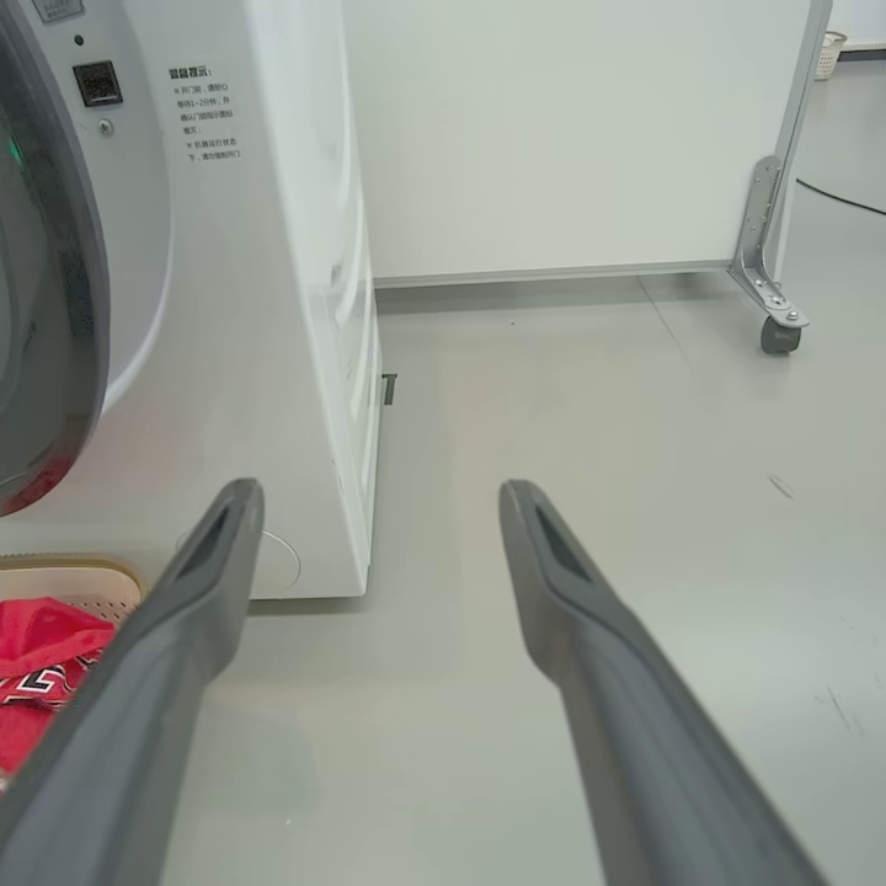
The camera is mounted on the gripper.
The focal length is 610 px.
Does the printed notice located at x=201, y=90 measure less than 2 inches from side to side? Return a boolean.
true

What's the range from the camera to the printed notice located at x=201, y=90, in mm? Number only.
297

